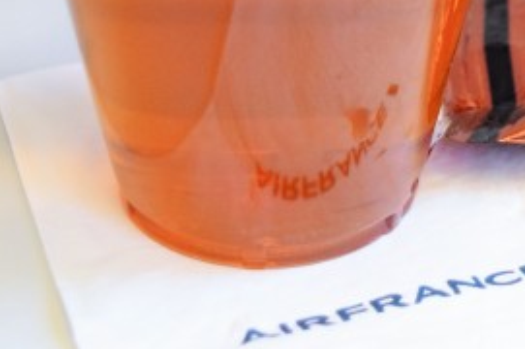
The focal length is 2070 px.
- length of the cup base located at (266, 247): 4.1 centimeters
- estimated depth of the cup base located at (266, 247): 31.7 centimeters
